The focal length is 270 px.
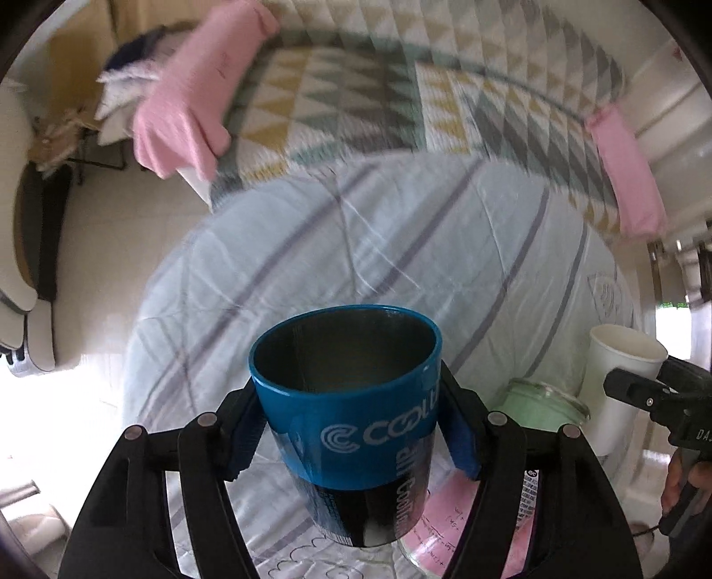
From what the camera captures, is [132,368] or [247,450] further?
[132,368]

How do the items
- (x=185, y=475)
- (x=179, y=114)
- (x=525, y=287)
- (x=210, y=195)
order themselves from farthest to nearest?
(x=210, y=195)
(x=179, y=114)
(x=525, y=287)
(x=185, y=475)

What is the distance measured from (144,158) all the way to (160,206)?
20.26 inches

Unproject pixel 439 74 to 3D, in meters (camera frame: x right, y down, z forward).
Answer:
(0.298, -0.731, 0.658)

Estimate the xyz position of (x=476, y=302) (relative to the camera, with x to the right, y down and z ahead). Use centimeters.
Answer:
(8.4, 0.6, 16.9)

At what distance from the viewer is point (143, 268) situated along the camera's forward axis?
0.832 m

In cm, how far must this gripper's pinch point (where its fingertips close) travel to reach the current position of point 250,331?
6.4

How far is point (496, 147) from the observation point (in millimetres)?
592

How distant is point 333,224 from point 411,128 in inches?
23.60

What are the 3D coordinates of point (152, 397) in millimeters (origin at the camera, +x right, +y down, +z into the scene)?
(-134, 70, 140)

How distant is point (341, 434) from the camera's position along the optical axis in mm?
64

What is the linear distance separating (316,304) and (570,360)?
210mm

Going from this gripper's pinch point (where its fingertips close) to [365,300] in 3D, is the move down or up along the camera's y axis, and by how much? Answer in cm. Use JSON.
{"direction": "up", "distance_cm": 3.1}

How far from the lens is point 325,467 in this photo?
2.70 inches

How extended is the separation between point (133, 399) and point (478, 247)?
0.269 meters

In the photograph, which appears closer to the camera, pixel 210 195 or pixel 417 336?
pixel 417 336

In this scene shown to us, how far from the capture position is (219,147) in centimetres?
48.8

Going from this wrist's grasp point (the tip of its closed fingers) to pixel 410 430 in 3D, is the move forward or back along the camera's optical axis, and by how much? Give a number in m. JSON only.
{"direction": "back", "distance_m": 0.061}

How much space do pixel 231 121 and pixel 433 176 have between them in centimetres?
60.4

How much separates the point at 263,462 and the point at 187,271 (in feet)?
0.434

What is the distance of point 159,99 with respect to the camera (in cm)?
33.6

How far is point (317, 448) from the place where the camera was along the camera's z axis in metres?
0.067

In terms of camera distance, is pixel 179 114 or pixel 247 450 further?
pixel 179 114

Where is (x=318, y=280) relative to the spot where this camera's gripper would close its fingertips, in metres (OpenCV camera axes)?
(-0.018, -0.043, 0.032)

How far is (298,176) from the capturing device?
17.9 centimetres

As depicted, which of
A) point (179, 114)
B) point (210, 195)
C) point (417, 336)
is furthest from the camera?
point (210, 195)

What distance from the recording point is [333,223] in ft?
0.555
